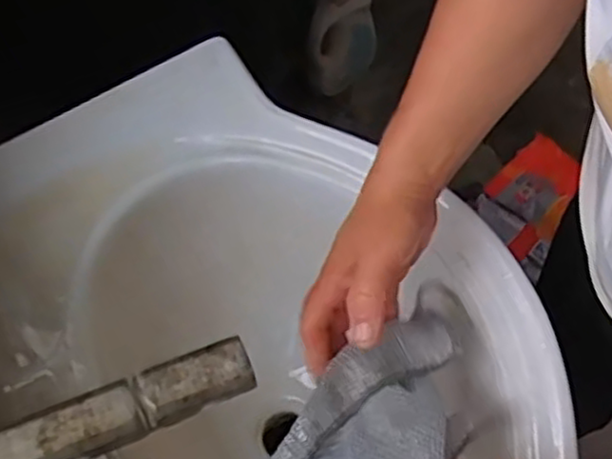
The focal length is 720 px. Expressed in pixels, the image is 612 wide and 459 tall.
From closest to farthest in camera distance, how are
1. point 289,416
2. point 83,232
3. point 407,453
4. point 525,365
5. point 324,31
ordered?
point 407,453 → point 525,365 → point 83,232 → point 289,416 → point 324,31

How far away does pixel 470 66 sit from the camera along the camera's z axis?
434mm

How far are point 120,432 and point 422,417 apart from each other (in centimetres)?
18.3

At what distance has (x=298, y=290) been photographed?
2.203 feet

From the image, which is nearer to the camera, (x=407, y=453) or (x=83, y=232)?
(x=407, y=453)

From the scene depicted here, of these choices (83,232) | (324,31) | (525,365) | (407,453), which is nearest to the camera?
(407,453)

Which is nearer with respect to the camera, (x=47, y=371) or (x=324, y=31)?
(x=47, y=371)

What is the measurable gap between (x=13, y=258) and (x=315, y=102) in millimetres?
994

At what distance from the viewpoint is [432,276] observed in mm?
550

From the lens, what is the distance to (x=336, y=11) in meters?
1.35

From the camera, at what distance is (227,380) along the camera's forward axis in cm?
35.9

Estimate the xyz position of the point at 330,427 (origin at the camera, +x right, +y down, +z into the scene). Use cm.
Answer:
(1.5, 12.2, 44.3)

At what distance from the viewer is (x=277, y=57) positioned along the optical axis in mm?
1511

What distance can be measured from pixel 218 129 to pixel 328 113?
0.91 metres

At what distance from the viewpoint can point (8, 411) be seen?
59.0cm

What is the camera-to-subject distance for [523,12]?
1.376 feet

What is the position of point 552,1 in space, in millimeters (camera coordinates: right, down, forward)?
(146, -135, 419)

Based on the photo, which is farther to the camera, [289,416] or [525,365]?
[289,416]

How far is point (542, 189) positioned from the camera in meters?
1.24

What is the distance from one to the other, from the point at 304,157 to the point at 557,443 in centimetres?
30.0

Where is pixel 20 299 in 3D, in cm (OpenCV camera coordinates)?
(-21.9, 5.5, 58.3)

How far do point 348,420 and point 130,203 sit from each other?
0.872 feet

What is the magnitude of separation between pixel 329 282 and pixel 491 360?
0.471ft
